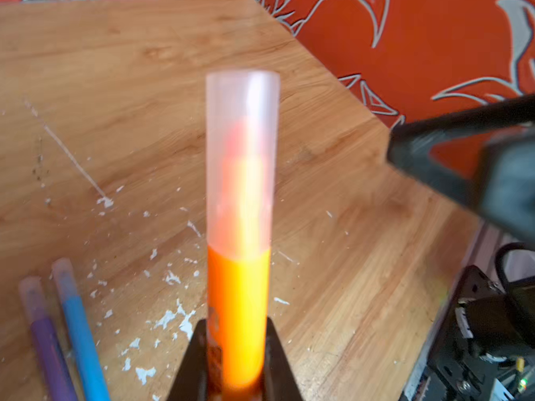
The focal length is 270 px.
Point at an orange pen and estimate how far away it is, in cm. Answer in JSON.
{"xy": [242, 93], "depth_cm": 5.1}
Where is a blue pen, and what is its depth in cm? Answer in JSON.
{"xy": [88, 364], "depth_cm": 22.0}
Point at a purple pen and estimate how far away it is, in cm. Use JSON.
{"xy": [64, 399], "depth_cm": 20.4}
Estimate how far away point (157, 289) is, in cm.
27.3
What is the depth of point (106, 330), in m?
0.244
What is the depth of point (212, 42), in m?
0.530
